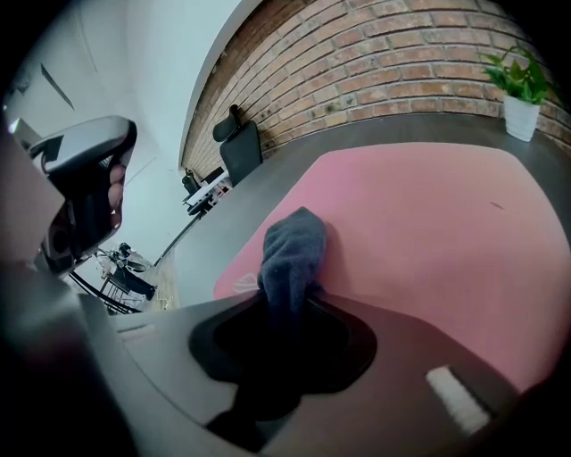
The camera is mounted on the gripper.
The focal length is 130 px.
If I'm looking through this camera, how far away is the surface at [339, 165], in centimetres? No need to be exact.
26
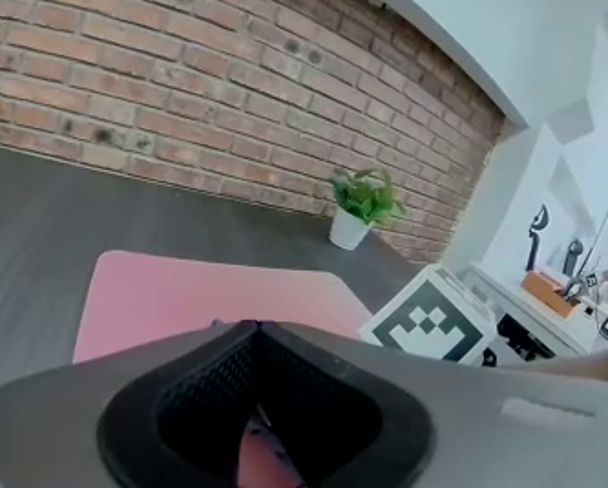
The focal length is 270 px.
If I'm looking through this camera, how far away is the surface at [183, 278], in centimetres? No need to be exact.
38
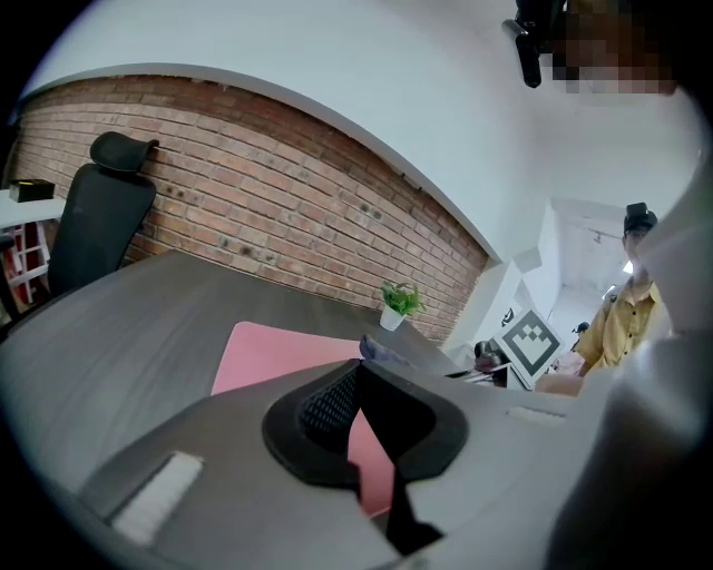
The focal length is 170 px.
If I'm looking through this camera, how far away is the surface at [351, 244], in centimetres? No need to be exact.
75
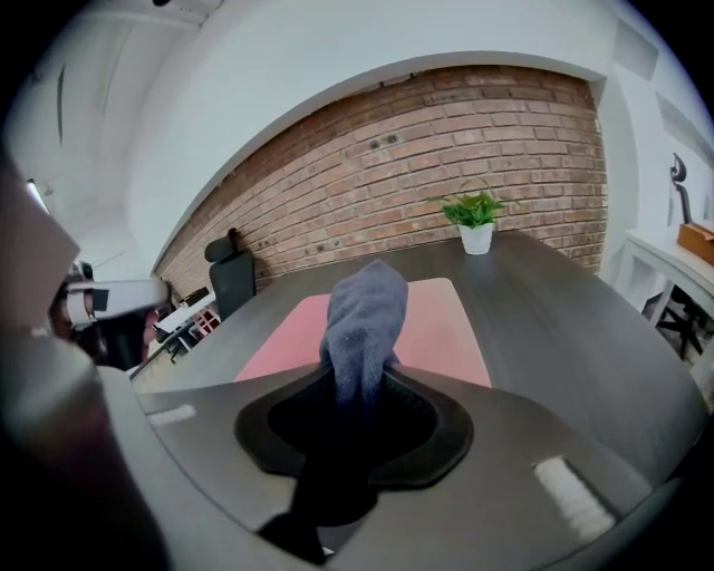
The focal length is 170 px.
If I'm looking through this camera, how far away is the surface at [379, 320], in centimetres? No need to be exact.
10
